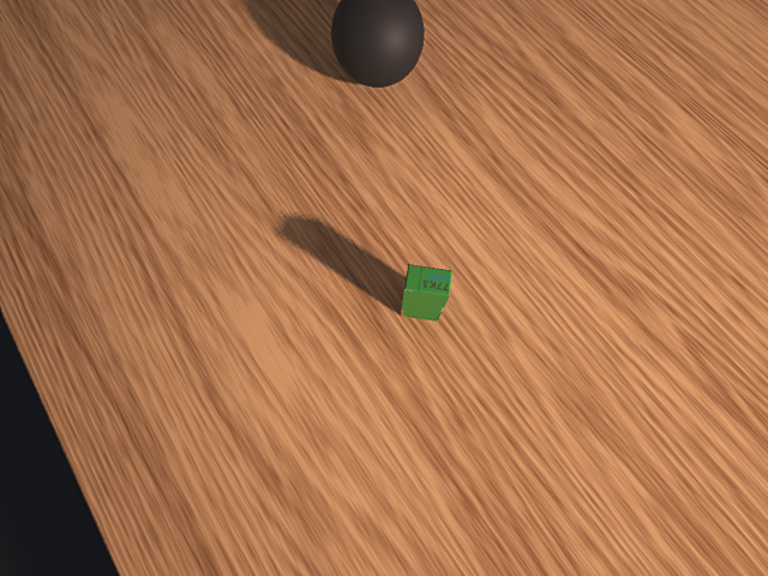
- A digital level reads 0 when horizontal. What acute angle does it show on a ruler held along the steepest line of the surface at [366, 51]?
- 64 degrees.
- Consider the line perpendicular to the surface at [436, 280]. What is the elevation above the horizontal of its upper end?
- 90 degrees.
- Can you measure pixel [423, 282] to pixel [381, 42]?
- 16.9cm.
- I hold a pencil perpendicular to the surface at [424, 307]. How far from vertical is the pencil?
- 90 degrees.
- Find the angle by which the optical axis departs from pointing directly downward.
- 18 degrees.
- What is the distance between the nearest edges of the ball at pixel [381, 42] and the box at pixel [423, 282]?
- 15.1cm.
